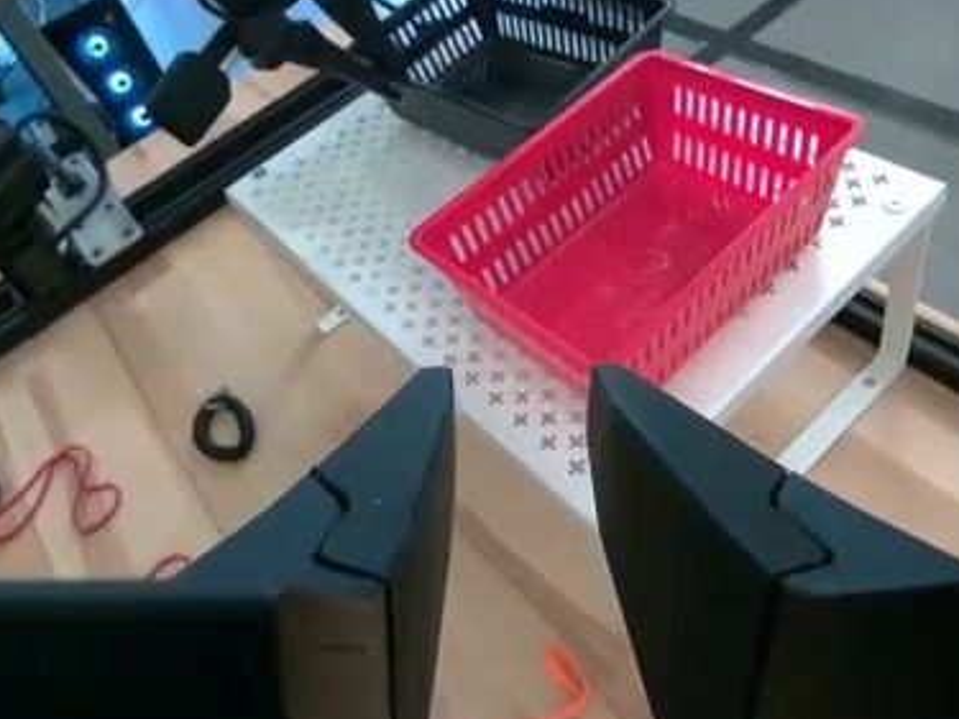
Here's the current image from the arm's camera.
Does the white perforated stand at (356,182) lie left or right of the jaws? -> Left, that's it.
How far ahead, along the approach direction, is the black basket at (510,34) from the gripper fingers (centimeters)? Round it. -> 44 centimeters or so.
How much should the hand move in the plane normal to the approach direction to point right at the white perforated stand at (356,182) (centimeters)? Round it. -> Go 7 centimeters to the left and 6 centimeters down.
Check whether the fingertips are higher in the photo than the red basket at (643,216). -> No.
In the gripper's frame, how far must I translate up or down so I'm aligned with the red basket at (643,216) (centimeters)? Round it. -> In gripper coordinates, the vertical correction needed to align with the red basket at (643,216) is 6 centimeters down.
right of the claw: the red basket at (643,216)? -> yes
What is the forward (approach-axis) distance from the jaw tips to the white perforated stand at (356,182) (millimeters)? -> About 370 millimeters along the axis.
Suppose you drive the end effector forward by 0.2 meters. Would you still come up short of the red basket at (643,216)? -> yes
